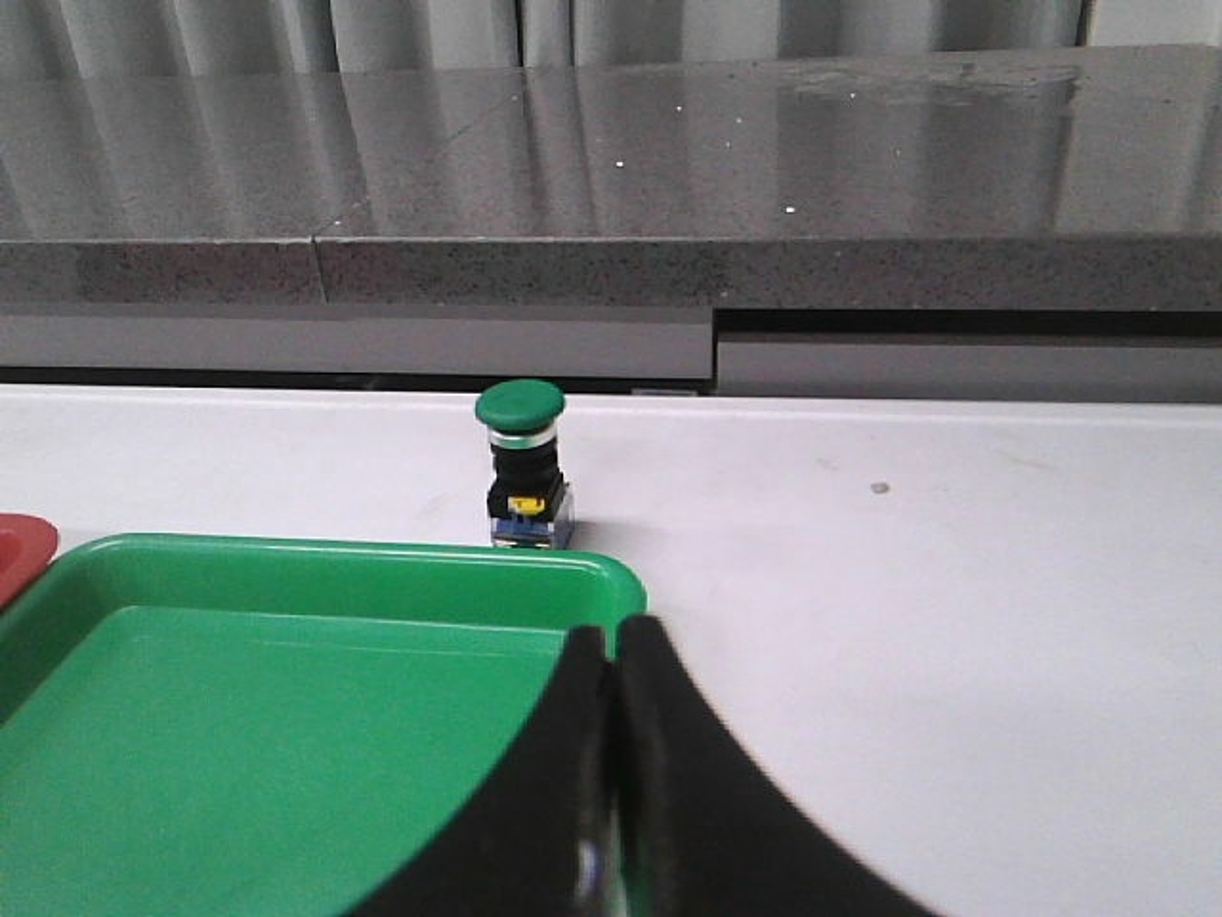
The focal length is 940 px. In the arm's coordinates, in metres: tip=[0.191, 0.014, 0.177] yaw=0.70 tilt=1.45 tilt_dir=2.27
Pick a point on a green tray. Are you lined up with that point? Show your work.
Green tray: pixel (287, 728)
Where the gripper would land if it went straight down: below the picture
Gap right in the picture ≈ -0.128 m
Gap up in the picture ≈ 0.165 m
Picture right, in the arm's axes = (cos(yaw), sin(yaw)) = (cos(0.70), sin(0.70)) = (0.765, 0.644)
Picture up, in the arm's axes = (-sin(yaw), cos(yaw)) = (-0.644, 0.765)
Move = gap right × picture right + gap up × picture up = -0.128 × (0.765, 0.644) + 0.165 × (-0.644, 0.765) = (-0.204, 0.044) m
Target = tip + move = (0.191, 0.014) + (-0.204, 0.044) = (-0.013, 0.058) m
Length of the move = √((-0.204)² + 0.044²) = 0.209 m
Lined up (within 0.02 m)? 0.209 ≥ 0.02, so no
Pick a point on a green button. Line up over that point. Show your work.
Green button: pixel (520, 465)
Where the gripper would land if it went straight down: below the picture
Gap right in the picture ≈ -0.047 m
Gap up in the picture ≈ 0.255 m
Picture right, in the arm's axes = (cos(yaw), sin(yaw)) = (cos(0.70), sin(0.70)) = (0.765, 0.644)
Picture up, in the arm's axes = (-sin(yaw), cos(yaw)) = (-0.644, 0.765)
Move = gap right × picture right + gap up × picture up = -0.047 × (0.765, 0.644) + 0.255 × (-0.644, 0.765) = (-0.200, 0.165) m
Target = tip + move = (0.191, 0.014) + (-0.200, 0.165) = (-0.009, 0.179) m
Length of the move = √((-0.200)² + 0.165²) = 0.259 m
Lined up to begin with (within 0.02 m)? 0.259 ≥ 0.02, so no
